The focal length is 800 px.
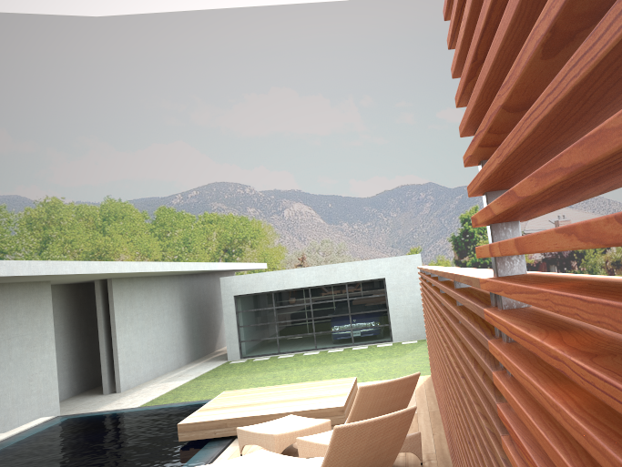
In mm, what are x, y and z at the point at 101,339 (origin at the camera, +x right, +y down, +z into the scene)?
(-5491, 2752, 21678)

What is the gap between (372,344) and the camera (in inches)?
1056

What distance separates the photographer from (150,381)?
23.5 meters

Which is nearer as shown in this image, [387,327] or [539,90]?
[539,90]

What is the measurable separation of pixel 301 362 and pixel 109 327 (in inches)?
218

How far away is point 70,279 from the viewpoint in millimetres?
19051

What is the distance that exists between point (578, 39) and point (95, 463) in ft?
30.5

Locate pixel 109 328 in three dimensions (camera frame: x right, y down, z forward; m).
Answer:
(-5.41, 2.53, 22.18)

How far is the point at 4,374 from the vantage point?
15.7 meters

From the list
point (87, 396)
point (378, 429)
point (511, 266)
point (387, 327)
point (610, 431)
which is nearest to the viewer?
point (610, 431)

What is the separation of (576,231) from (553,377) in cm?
61

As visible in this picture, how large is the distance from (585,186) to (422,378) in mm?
12015

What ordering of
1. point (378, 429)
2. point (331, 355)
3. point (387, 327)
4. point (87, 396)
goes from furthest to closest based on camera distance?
point (387, 327)
point (331, 355)
point (87, 396)
point (378, 429)

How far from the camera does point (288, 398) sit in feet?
35.4

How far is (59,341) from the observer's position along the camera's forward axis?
71.1 ft

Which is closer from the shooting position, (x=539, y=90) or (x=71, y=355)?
(x=539, y=90)

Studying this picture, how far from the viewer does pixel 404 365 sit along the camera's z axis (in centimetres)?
1997

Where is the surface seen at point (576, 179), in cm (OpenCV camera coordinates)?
(33, -7, 98)

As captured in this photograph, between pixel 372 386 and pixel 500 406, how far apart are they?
490 centimetres

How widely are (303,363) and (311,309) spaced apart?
12.8ft

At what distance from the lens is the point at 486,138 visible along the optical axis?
5.69 ft

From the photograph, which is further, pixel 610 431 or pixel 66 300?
pixel 66 300

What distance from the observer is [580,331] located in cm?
136
